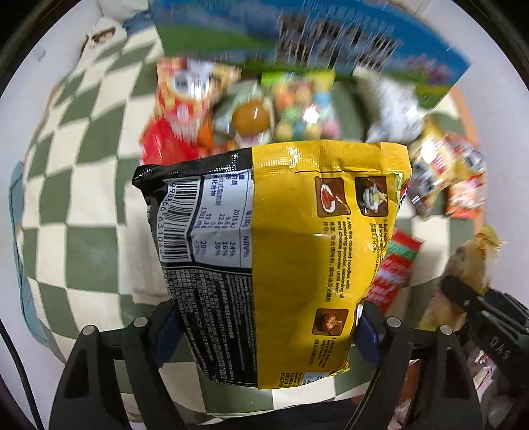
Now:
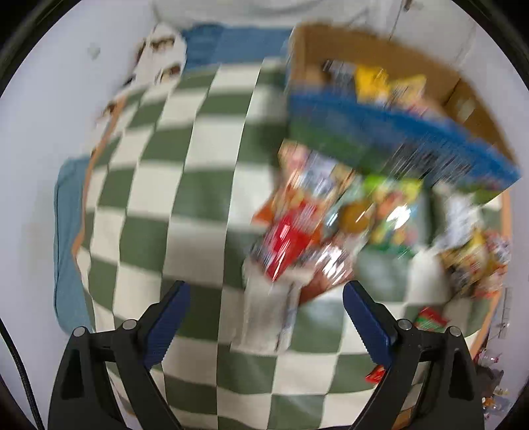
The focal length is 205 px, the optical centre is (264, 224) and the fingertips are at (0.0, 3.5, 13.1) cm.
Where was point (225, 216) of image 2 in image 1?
[116, 148]
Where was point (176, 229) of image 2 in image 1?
[78, 173]
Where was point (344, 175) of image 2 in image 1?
[224, 73]
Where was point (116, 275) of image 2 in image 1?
[37, 238]
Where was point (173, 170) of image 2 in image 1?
[80, 124]
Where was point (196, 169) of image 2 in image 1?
[98, 116]
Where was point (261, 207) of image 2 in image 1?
[145, 128]
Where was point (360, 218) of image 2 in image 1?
[257, 115]
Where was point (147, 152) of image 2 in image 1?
[64, 118]
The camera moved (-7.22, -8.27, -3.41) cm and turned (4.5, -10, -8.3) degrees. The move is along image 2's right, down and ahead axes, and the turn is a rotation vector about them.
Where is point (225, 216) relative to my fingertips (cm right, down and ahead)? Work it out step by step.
Same point in image 1: (116, 148)
Lens distortion: too large to triangulate
Depth by eye ≈ 24.0 cm
Right of the camera = (x − centre x) × depth ÷ focal length = (225 − 264) × 24.0 ÷ 205 = -4.6 cm
Down from the camera = (y − centre y) × depth ÷ focal length = (216 − 224) × 24.0 ÷ 205 = -0.9 cm
Offset = (right, down, depth) − fingertips = (-4.6, -0.9, 24.0) − (0.0, 3.5, 13.1) = (-4.6, -4.4, 10.9) cm
Is that point where the fingertips would close? no
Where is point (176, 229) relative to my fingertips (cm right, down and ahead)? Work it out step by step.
Same point in image 1: (78, 173)
Lens distortion: too large to triangulate
Depth by eye ≈ 23.9 cm
Right of the camera ≈ -11.1 cm
Down from the camera ≈ 0.6 cm
Offset = (right, down, depth) − fingertips = (-11.1, 0.6, 23.9) − (0.0, 3.5, 13.1) = (-11.1, -2.9, 10.8) cm
Is that point where the fingertips would close? no
